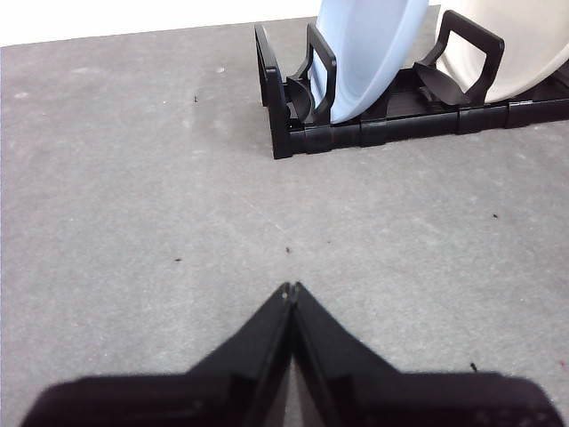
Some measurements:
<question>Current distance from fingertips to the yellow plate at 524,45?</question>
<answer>13.8 inches</answer>
